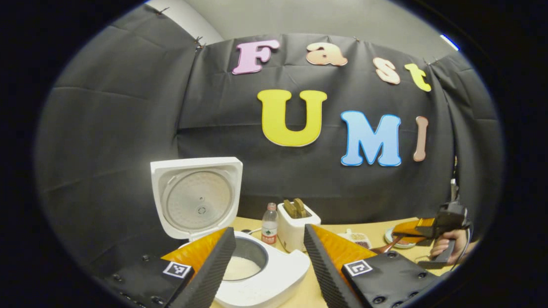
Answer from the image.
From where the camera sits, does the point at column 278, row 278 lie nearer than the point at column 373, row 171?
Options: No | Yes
Yes
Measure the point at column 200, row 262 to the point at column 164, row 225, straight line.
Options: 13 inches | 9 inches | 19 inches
13 inches
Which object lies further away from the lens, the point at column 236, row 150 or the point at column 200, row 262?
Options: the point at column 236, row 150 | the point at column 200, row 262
the point at column 236, row 150
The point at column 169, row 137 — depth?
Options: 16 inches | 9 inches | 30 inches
30 inches
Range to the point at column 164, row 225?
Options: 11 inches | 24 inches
11 inches
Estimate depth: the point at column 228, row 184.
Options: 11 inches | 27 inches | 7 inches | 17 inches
17 inches
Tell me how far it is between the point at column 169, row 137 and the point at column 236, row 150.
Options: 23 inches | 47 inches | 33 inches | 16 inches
16 inches
